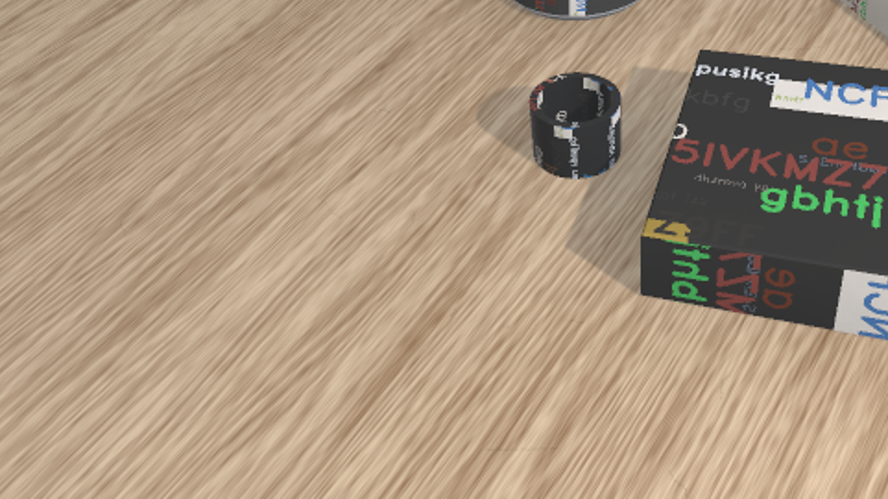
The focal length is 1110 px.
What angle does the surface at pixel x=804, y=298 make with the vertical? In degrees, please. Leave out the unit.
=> 0
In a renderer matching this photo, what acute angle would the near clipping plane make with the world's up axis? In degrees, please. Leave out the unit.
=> 44
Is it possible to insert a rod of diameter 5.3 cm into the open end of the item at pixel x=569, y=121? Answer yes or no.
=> No
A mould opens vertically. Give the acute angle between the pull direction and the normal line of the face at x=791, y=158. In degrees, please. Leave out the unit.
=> 0
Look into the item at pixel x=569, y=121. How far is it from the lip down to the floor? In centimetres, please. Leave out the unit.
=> 1.9
